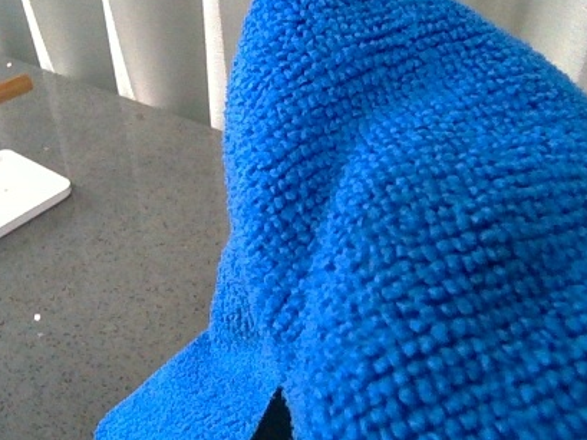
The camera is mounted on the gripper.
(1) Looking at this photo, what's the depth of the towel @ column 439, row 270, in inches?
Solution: 2.4
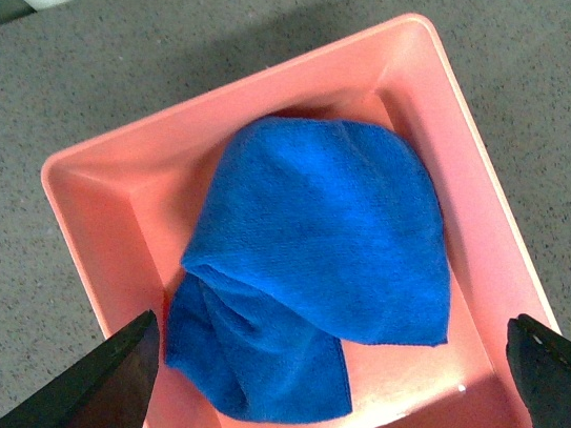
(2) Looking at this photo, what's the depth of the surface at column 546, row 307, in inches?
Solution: 8.9
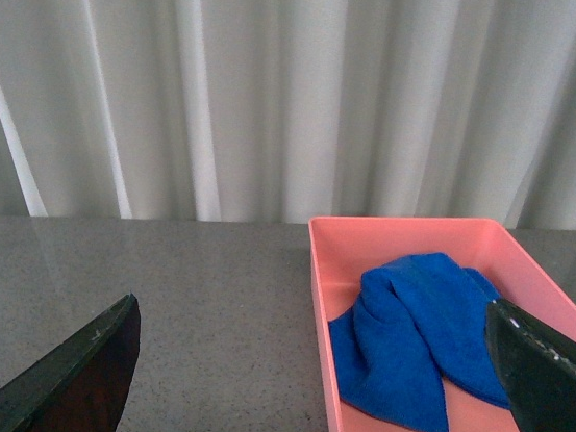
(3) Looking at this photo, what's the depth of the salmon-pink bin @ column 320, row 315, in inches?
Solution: 16.2
